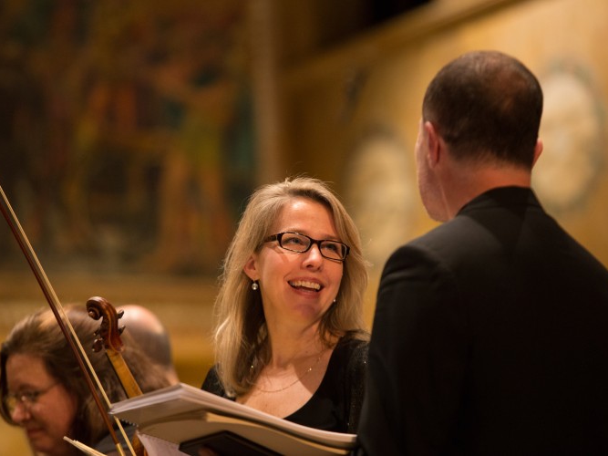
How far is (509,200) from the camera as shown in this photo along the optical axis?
15.1 feet

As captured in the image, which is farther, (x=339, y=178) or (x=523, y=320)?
(x=339, y=178)

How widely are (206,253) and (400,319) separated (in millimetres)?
21032

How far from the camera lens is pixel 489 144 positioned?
15.0 feet

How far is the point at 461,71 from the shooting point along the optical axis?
4.60 m

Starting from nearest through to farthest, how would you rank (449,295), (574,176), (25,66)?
(449,295) → (574,176) → (25,66)

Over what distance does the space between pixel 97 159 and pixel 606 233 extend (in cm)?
850

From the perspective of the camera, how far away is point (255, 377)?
6.38 meters

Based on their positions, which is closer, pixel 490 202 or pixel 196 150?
pixel 490 202

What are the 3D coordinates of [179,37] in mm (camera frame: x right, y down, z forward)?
(-1625, -2473, 25403)

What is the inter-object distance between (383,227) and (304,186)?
16.6m

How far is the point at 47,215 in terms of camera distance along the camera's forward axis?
75.2 ft

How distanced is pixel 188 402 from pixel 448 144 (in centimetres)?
88

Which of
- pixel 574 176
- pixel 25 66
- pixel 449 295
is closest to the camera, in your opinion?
pixel 449 295

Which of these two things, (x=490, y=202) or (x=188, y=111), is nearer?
(x=490, y=202)

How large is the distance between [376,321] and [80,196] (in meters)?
19.2

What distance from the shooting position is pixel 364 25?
87.5 feet

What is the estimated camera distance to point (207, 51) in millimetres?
25854

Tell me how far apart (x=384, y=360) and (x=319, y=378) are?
62.7 inches

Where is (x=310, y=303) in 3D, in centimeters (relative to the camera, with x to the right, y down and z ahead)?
(2, 24, 616)

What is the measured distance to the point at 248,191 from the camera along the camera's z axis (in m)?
26.0

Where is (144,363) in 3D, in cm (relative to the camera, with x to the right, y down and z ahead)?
(-60, 51, 738)

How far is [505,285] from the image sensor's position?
14.4 feet
